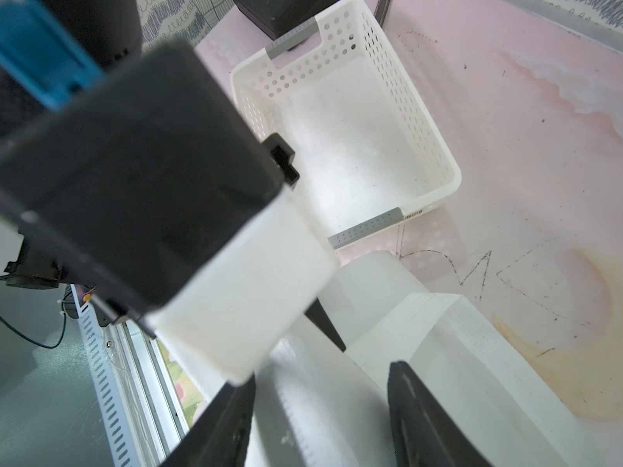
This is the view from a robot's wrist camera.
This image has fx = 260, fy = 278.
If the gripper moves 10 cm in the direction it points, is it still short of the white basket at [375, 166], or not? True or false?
true
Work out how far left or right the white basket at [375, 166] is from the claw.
8 cm to the right to line up with the white basket at [375, 166].
